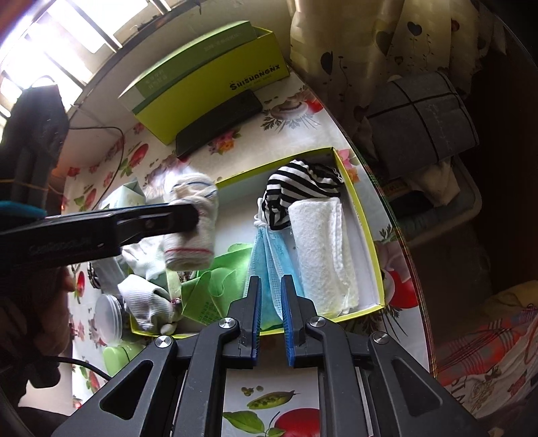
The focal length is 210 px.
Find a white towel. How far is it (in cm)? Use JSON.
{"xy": [318, 223], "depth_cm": 17.0}
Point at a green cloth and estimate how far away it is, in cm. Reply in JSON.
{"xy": [208, 294], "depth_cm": 17.8}
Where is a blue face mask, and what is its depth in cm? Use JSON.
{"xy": [269, 258], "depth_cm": 16.9}
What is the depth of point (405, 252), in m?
0.159
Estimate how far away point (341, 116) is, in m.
0.362
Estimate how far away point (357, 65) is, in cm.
25.6
